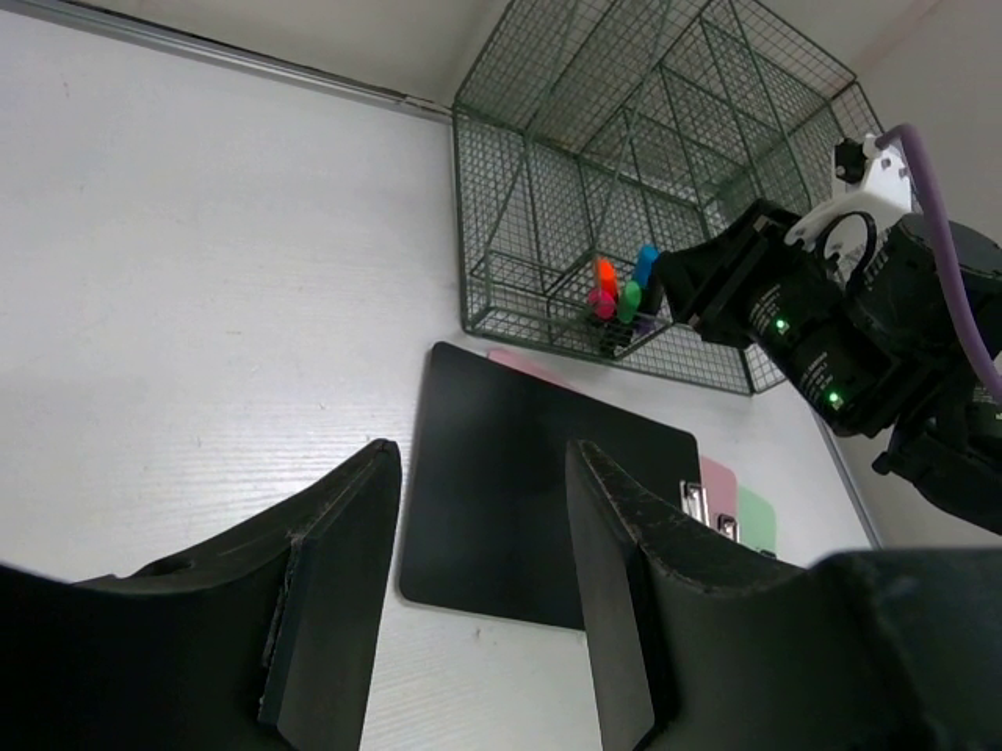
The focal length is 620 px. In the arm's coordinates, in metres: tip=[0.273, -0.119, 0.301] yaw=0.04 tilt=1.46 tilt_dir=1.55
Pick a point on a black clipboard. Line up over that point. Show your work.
Black clipboard: pixel (489, 551)
Going straight down, the gripper lands at: (257, 635)
Offset right in the image ≈ 0.155 m
Offset up in the image ≈ 0.072 m
Image right, in the arm's axes = (cos(yaw), sin(yaw)) = (cos(0.04), sin(0.04)) = (0.999, 0.040)
Image up, in the arm's axes = (-sin(yaw), cos(yaw)) = (-0.040, 0.999)
Move = offset right * image right + offset up * image up = 0.155 * (0.999, 0.040) + 0.072 * (-0.040, 0.999) = (0.152, 0.078) m
Goal = tip + move = (0.273, -0.119) + (0.152, 0.078) = (0.425, -0.041) m
Distance to move = sqrt(0.152^2 + 0.078^2) = 0.171 m
Lined up before the move (within 0.02 m)? 0.171 >= 0.02, so no
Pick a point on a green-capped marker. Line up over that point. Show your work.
Green-capped marker: pixel (631, 293)
Going straight down, the gripper lands at: (257, 635)
Offset right in the image ≈ 0.244 m
Offset up in the image ≈ 0.290 m
Image right, in the arm's axes = (cos(yaw), sin(yaw)) = (cos(0.04), sin(0.04)) = (0.999, 0.040)
Image up, in the arm's axes = (-sin(yaw), cos(yaw)) = (-0.040, 0.999)
Move = offset right * image right + offset up * image up = 0.244 * (0.999, 0.040) + 0.290 * (-0.040, 0.999) = (0.232, 0.299) m
Goal = tip + move = (0.273, -0.119) + (0.232, 0.299) = (0.505, 0.180) m
Distance to move = sqrt(0.232^2 + 0.299^2) = 0.378 m
Lined up before the move (within 0.02 m)? 0.378 >= 0.02, so no
